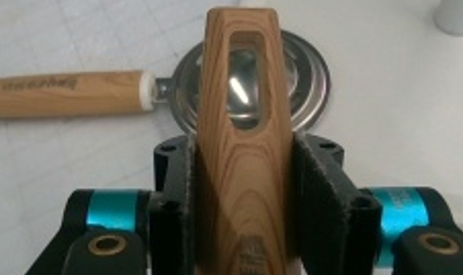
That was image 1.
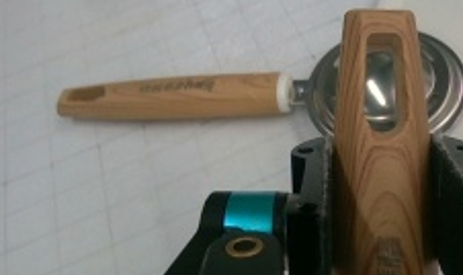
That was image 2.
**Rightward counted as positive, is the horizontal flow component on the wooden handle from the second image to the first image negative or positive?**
negative

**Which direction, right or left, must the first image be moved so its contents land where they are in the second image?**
right

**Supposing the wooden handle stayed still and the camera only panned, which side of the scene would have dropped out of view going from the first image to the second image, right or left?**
right

